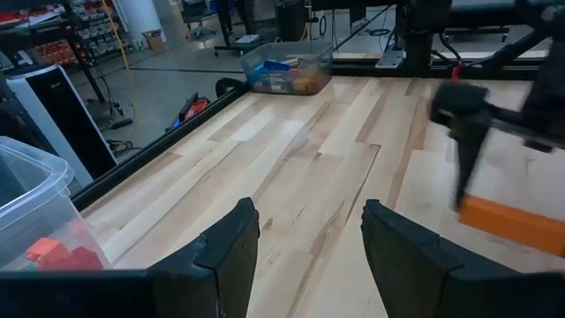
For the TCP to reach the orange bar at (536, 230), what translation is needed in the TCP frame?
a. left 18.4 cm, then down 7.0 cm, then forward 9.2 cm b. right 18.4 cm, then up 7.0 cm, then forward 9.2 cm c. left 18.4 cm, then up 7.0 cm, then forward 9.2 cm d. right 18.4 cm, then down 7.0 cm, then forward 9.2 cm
d
